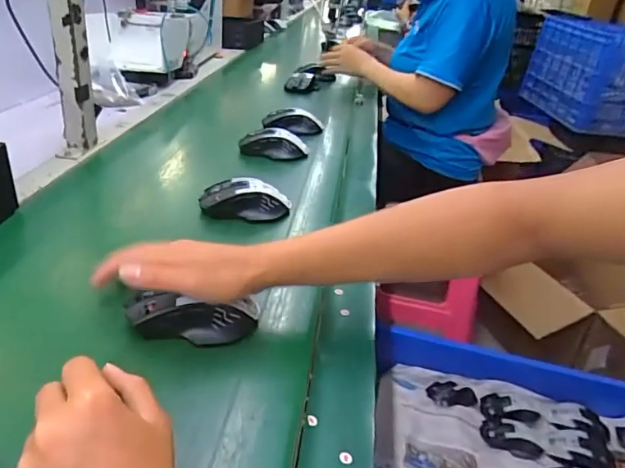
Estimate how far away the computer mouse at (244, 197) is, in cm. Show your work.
Opposite edges: (200, 195), (291, 205)
True size: about 11.6 cm
Apparent size = sqrt((291 - 200)^2 + (205 - 195)^2) = 92 px
Focal length: about 490 px
Distance = focal length * true size / apparent size = 490 * 11.6 / 92 = 61.8 cm
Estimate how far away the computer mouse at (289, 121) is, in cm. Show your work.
Opposite edges: (264, 117), (323, 130)
True size: about 11.6 cm
Apparent size = sqrt((323 - 264)^2 + (130 - 117)^2) = 60 px
Distance = focal length * true size / apparent size = 490 * 11.6 / 60 = 94.7 cm
